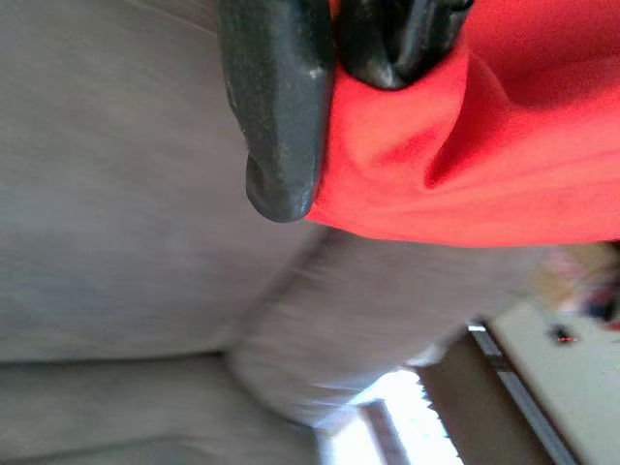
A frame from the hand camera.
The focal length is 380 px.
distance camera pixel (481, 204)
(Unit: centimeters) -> ~8 cm
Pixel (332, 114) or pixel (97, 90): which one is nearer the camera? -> Pixel (332, 114)
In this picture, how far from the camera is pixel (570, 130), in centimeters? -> ~7 cm
